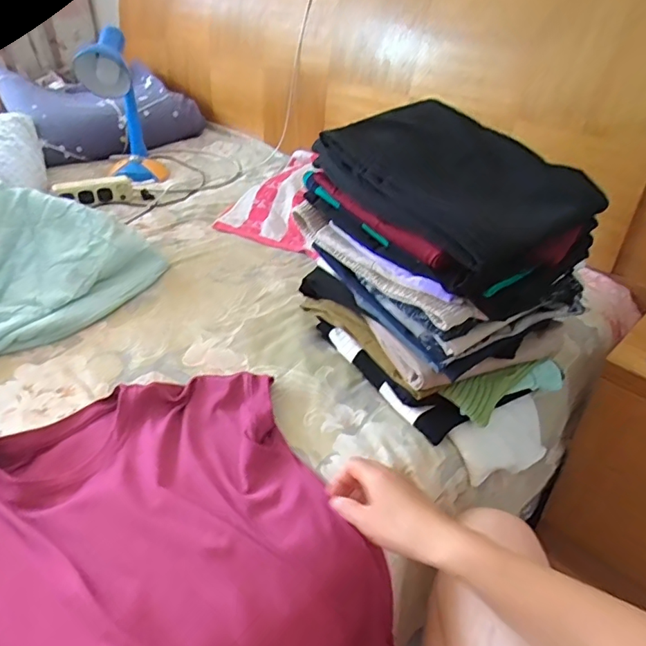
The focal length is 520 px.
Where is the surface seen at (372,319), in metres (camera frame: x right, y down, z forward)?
(0.069, -0.005, 0.719)

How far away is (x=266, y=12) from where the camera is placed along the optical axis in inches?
51.54

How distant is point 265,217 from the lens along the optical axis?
3.859ft

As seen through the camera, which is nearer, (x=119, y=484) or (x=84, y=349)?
(x=119, y=484)

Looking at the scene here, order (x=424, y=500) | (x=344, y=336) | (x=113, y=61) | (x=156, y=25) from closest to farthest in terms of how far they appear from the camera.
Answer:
(x=424, y=500) → (x=344, y=336) → (x=113, y=61) → (x=156, y=25)

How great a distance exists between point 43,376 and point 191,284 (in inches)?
12.48

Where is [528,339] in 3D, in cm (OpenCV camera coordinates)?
(29.4, 2.3, 74.2)

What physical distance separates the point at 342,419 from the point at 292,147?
97.0 cm

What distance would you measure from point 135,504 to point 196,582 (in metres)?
0.12

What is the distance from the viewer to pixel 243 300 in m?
0.92

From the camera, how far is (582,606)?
0.39m

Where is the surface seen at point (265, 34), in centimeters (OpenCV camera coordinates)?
(-14.8, -74.6, 133.2)

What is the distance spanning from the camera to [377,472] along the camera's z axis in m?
0.52

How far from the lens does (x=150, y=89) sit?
5.367 feet

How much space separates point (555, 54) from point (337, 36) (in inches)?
22.19

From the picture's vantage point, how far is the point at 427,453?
2.132ft

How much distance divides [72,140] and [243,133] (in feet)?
1.56

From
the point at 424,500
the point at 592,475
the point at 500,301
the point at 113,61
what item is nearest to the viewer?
the point at 424,500

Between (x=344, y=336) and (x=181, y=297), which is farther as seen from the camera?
(x=181, y=297)

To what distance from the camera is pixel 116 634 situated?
0.45 m

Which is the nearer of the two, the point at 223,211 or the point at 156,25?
the point at 223,211

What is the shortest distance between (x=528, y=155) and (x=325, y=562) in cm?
54.7

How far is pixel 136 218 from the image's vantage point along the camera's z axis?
1182mm
